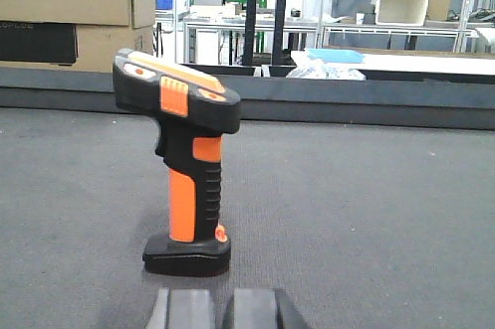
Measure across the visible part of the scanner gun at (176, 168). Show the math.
Actual size ≈ 17.8 cm
Edge pixels: (176, 64), (176, 273)
Apparent size = 273 − 64 = 209 px
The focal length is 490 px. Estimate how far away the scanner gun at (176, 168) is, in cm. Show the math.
Depth = focal length × actual size / apparent size = 490 × 17.8 / 209 = 41.7 cm
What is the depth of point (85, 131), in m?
0.842
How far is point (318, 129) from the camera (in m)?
0.905
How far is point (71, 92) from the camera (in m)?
0.962
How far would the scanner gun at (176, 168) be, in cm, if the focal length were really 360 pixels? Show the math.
Depth = focal length × actual size / apparent size = 360 × 17.8 / 209 = 30.7 cm
